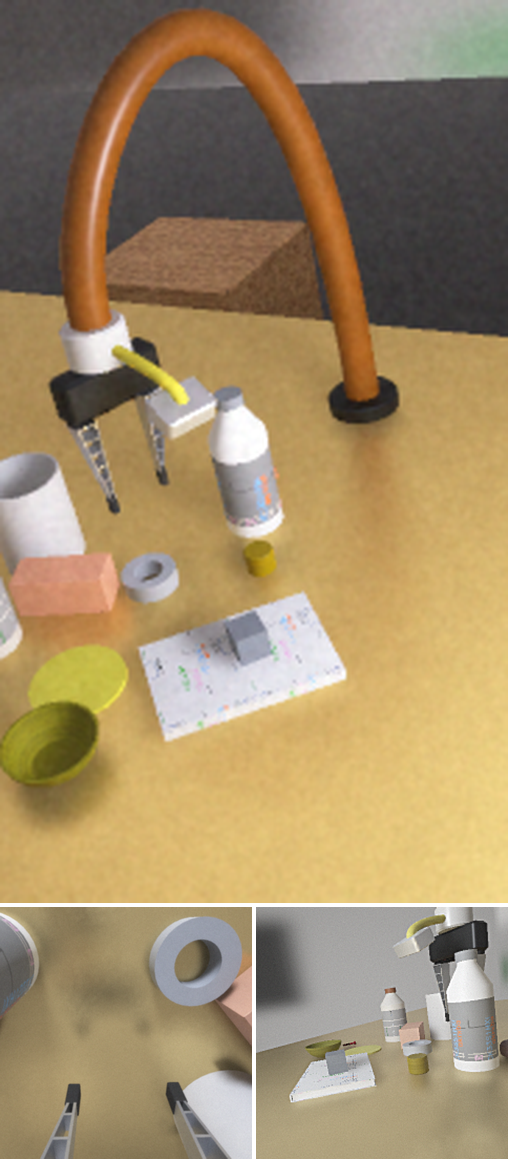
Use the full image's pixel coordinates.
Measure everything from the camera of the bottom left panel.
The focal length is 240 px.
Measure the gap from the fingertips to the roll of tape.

10.6 cm

